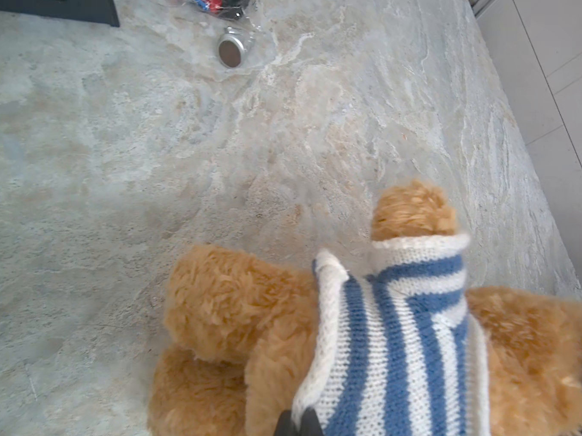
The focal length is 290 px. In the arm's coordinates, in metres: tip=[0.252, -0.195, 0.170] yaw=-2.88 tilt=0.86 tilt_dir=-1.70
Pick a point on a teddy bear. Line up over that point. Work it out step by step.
Teddy bear: pixel (244, 312)
Where the gripper would land: (267, 413)
Offset right in the image ≈ -0.009 m
Offset up in the image ≈ 0.040 m
Image right, in the arm's axes = (cos(yaw), sin(yaw)) = (cos(-2.88), sin(-2.88)) = (-0.966, -0.259)
Image up, in the arm's axes = (-sin(yaw), cos(yaw)) = (0.259, -0.966)
Move = offset right × image right + offset up × image up = -0.009 × (-0.966, -0.259) + 0.040 × (0.259, -0.966) = (0.019, -0.036) m
New position = tip + move = (0.252, -0.195) + (0.019, -0.036) = (0.271, -0.231) m
Length of the move = √(0.019² + (-0.036)²) = 0.041 m
Lined up before moving (within 0.02 m)? 0.041 ≥ 0.02, so no
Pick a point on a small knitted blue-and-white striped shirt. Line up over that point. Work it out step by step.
Small knitted blue-and-white striped shirt: pixel (395, 385)
Where the gripper would land: (267, 413)
Offset right in the image ≈ 0.038 m
Offset up in the image ≈ 0.011 m
Image right, in the arm's axes = (cos(yaw), sin(yaw)) = (cos(-2.88), sin(-2.88)) = (-0.966, -0.259)
Image up, in the arm's axes = (-sin(yaw), cos(yaw)) = (0.259, -0.966)
Move = offset right × image right + offset up × image up = 0.038 × (-0.966, -0.259) + 0.011 × (0.259, -0.966) = (-0.034, -0.020) m
New position = tip + move = (0.252, -0.195) + (-0.034, -0.020) = (0.218, -0.215) m
Length of the move = √((-0.034)² + (-0.020)²) = 0.039 m
Lined up before moving (within 0.02 m)? 0.039 ≥ 0.02, so no
